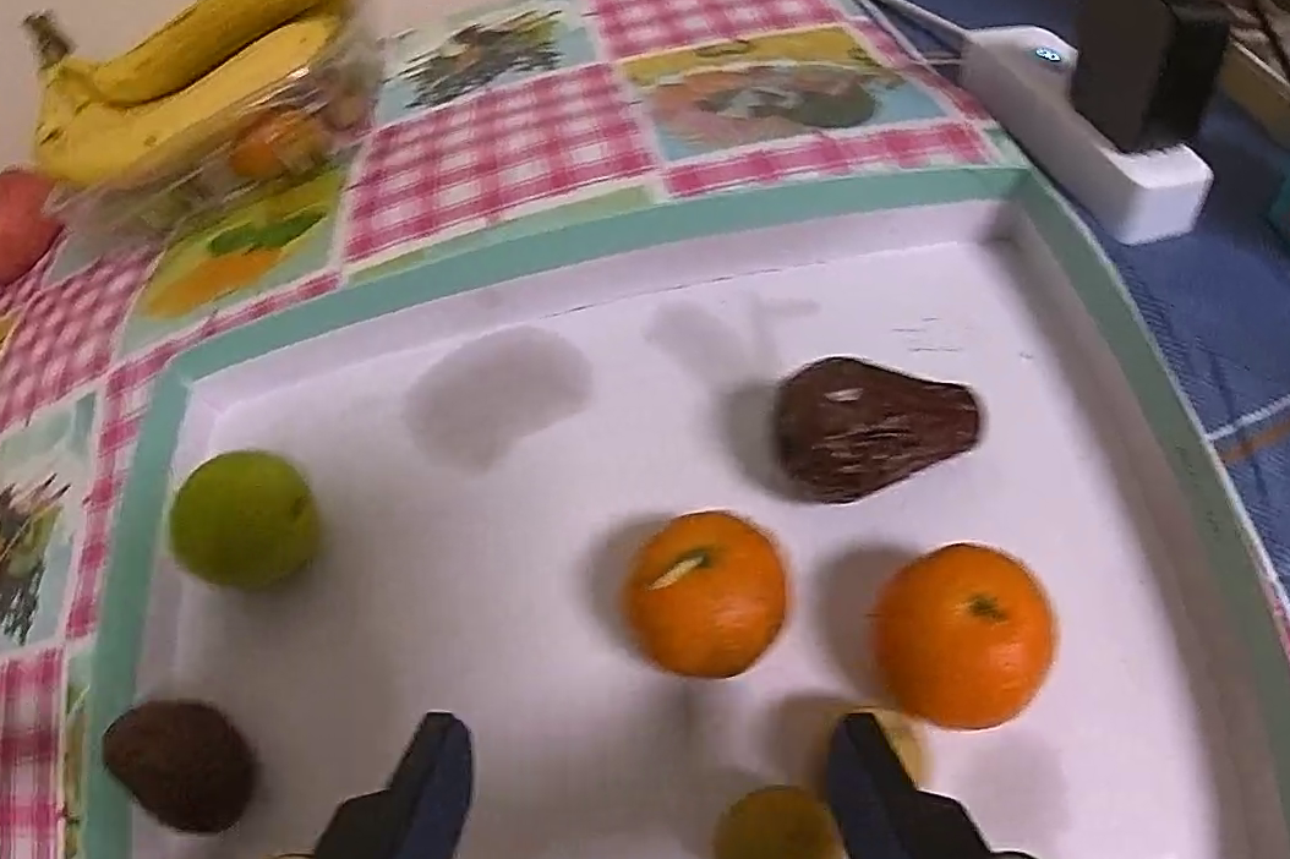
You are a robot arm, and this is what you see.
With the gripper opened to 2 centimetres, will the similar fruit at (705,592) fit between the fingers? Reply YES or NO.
NO
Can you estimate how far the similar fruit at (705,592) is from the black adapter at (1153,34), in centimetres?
Straight line: 22.6 centimetres.
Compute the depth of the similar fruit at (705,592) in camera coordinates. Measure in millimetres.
It's 148 millimetres away.
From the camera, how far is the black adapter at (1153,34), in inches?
The camera is 6.1 inches from the black adapter at (1153,34).
